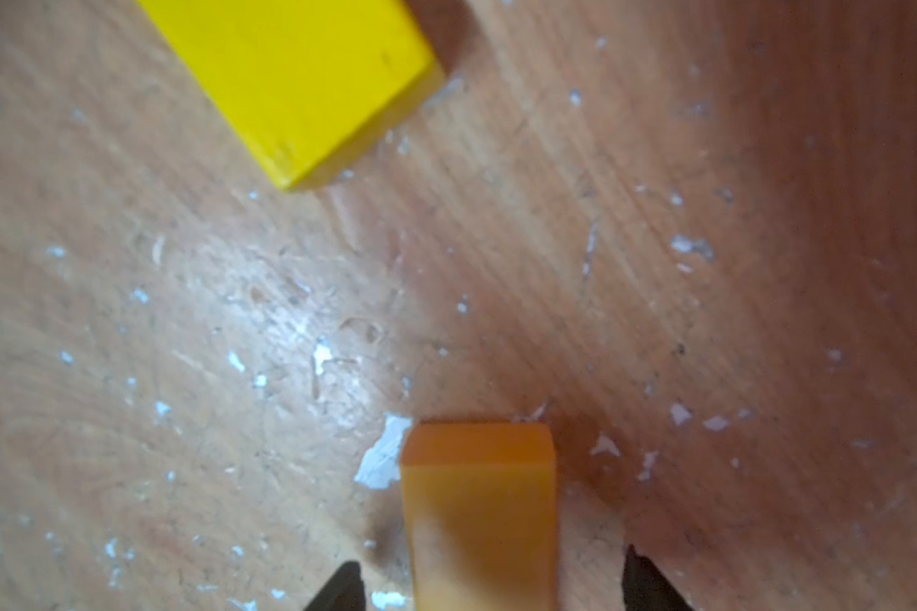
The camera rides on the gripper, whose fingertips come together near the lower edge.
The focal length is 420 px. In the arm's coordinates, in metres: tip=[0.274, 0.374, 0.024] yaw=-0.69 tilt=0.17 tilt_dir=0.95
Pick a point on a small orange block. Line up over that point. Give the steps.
Small orange block: pixel (481, 562)
Where the gripper would land: (498, 584)
Gap right in the picture ≈ -0.003 m
Gap up in the picture ≈ 0.014 m
Picture right, in the arm's axes = (cos(yaw), sin(yaw)) = (cos(-0.69), sin(-0.69)) = (0.771, -0.637)
Picture up, in the arm's axes = (-sin(yaw), cos(yaw)) = (0.637, 0.771)
Move = gap right × picture right + gap up × picture up = -0.003 × (0.771, -0.637) + 0.014 × (0.637, 0.771) = (0.007, 0.013) m
Goal = tip + move = (0.274, 0.374) + (0.007, 0.013) = (0.281, 0.387) m
Distance to move = √(0.007² + 0.013²) = 0.015 m
Lined up already (within 0.02 m)? 0.015 < 0.02, so yes
